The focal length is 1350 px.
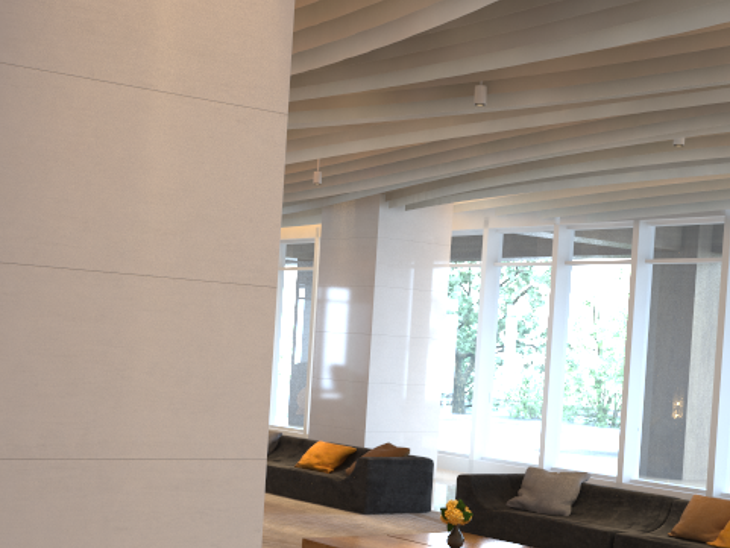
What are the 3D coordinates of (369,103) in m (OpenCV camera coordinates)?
(0.03, -1.32, 10.70)

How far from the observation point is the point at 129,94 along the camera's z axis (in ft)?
14.8

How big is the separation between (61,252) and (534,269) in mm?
14883

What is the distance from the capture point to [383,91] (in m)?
10.6

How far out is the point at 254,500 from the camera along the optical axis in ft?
15.7

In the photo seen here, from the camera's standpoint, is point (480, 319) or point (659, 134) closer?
point (659, 134)

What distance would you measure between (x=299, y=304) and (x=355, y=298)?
226 inches

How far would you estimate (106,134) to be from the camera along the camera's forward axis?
4.46 meters

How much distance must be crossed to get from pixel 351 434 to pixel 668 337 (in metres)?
4.18

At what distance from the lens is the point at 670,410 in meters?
16.8

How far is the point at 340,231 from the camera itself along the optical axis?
18.0 metres

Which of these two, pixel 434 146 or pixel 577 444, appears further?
pixel 577 444

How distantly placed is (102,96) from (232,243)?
0.69 m

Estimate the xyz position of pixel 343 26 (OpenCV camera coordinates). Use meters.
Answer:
(-0.14, -1.52, 8.46)

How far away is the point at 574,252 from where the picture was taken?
18.3 m

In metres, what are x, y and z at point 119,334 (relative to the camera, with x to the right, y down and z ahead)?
(-0.82, 0.20, 4.48)

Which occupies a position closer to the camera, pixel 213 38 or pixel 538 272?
pixel 213 38

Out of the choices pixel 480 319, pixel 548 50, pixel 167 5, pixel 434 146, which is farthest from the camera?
pixel 480 319

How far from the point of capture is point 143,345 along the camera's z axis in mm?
4530

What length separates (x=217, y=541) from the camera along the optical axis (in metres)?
4.70

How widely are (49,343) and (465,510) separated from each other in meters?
6.12

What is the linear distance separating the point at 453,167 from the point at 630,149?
1904 mm

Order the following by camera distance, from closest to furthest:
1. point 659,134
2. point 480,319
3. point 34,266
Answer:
point 34,266, point 659,134, point 480,319
